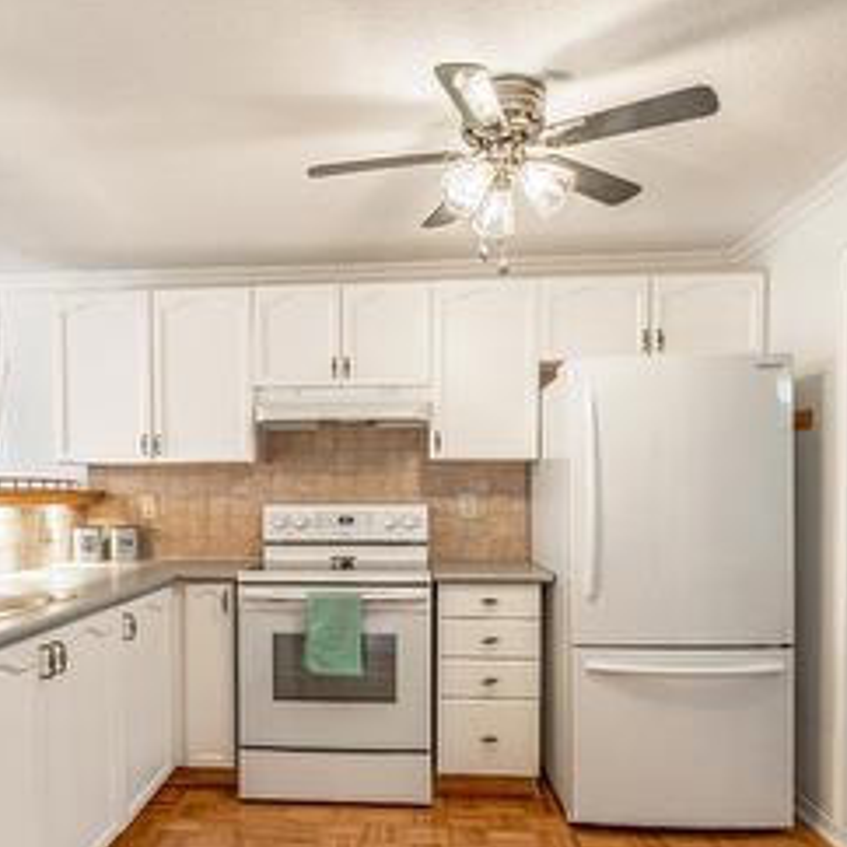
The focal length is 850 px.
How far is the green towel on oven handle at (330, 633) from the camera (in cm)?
322.5
